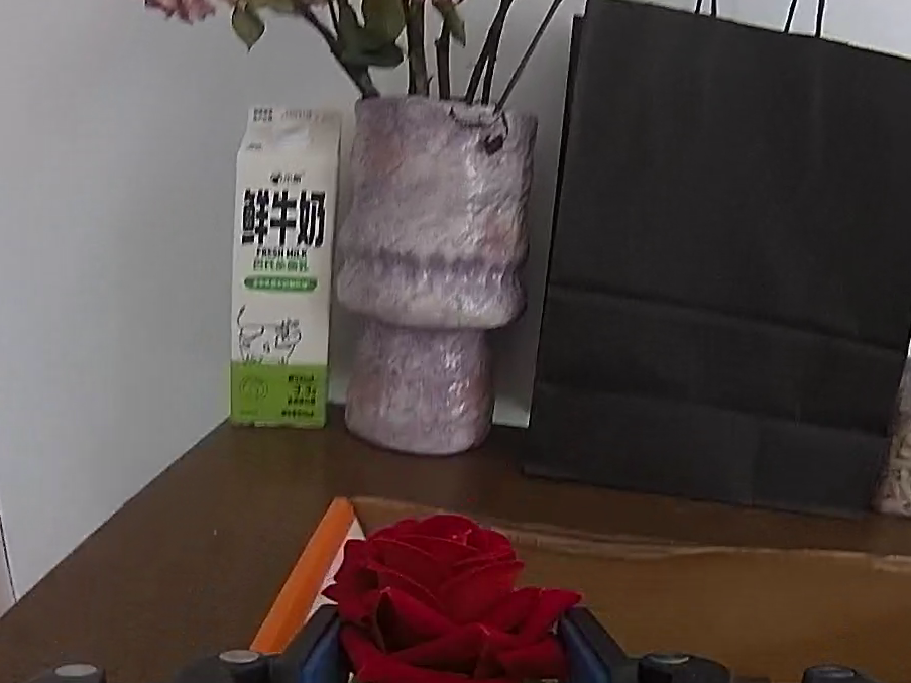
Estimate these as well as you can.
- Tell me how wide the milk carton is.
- ~6.9 centimetres
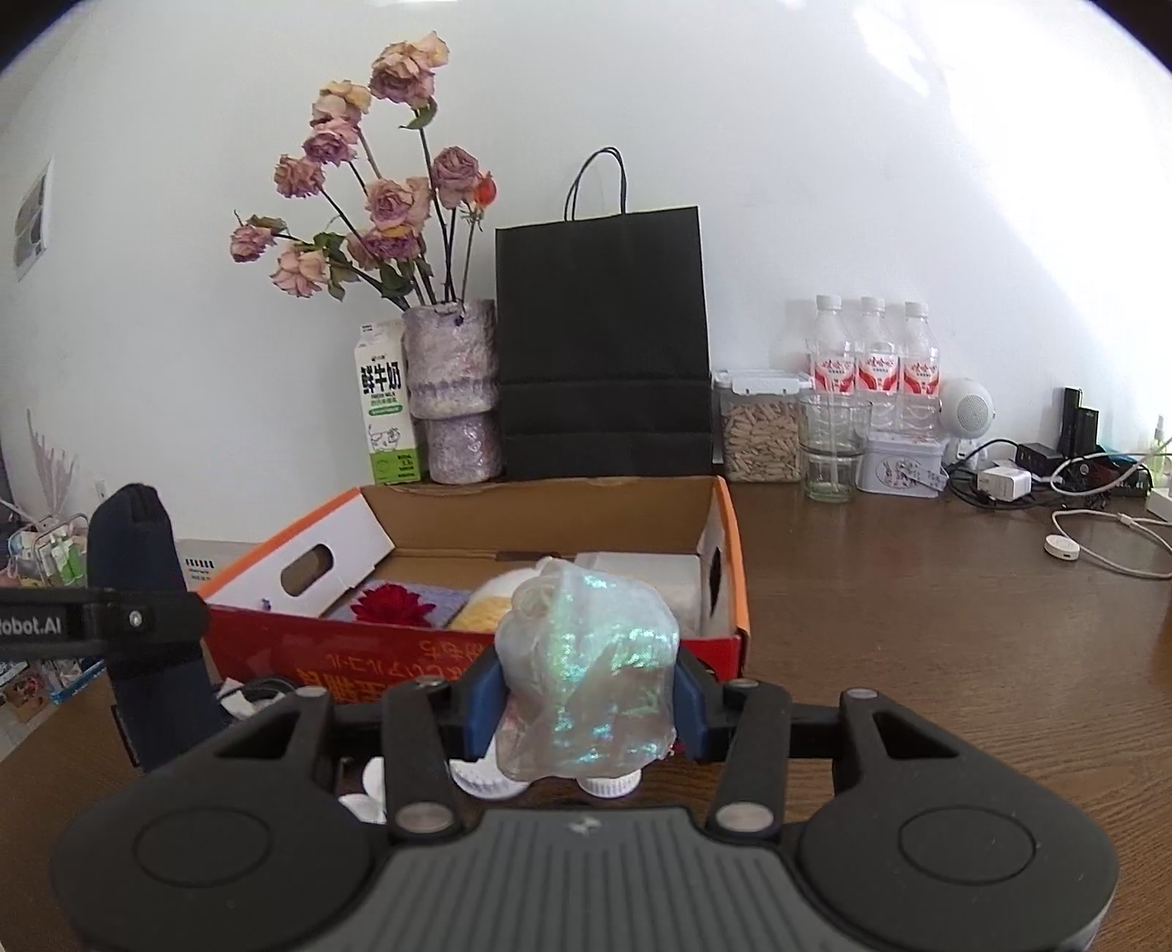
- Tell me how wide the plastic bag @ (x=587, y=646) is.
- ~3.9 centimetres
